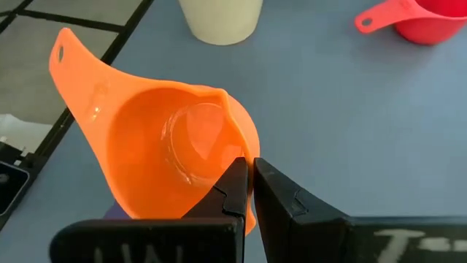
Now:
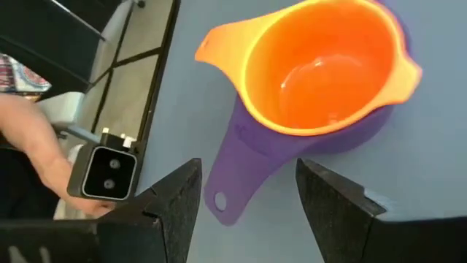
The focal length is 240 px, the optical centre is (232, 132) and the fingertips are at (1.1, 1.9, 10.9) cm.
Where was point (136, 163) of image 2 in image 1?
[28, 178]
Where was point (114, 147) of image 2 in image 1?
[7, 160]
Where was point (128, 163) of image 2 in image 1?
[18, 178]
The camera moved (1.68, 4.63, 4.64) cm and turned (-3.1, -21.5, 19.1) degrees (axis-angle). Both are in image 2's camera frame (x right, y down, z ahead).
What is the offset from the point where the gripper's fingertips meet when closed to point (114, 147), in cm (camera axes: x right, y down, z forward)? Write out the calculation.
Same point in image 1: (7, 160)
Lens distortion: small
Corrected for the turn = (7, 160) rotated by (3.1, 21.5, -19.1) degrees = (150, 186)
Parallax in y = 186 - 147 = 39 px
Pixels from centre = 186 - 132 = 54 px
Depth = (focal length * move down - pixels from centre * move ahead) / parallax = (240 * 4.63 - 54 * 4.64) / 39 = (1111.2 - 250.56) / 39 = 860.64 / 39 = 22.1 cm
Right of the camera ≈ -10.9 cm
Down from the camera ≈ 1.5 cm
From the fingertips = (right, down, depth) - fingertips = (-10.9, 1.5, 22.1) - (1.1, 1.9, 10.9) = (-12.0, -0.4, 11.2) cm
Would the fingertips close on that exact spot? no
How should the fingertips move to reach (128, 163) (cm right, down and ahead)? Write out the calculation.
Same point in image 1: (18, 178)
Lens distortion: small
Corrected for the turn = (18, 178) rotated by (3.1, 21.5, -19.1) degrees = (162, 198)
Parallax in y = 198 - 163 = 35 px
Pixels from centre = 198 - 132 = 66 px
Depth = (focal length * move down - pixels from centre * move ahead) / parallax = (240 * 4.63 - 66 * 4.64) / 35 = (1111.2 - 306.24) / 35 = 804.96 / 35 = 23.0 cm
Right of the camera = (x - centre x) * depth / focal length = (128 - 232) * 23.0 / 240 = -10.0 cm
Down from the camera = (y - centre y) * depth / focal length = (163 - 132) * 23.0 / 240 = 3.0 cm
From the fingertips = (right, down, depth) - fingertips = (-10.0, 3.0, 23.0) - (1.1, 1.9, 10.9) = (-11.1, 1.1, 12.1) cm
Would the fingertips close on that exact spot? no
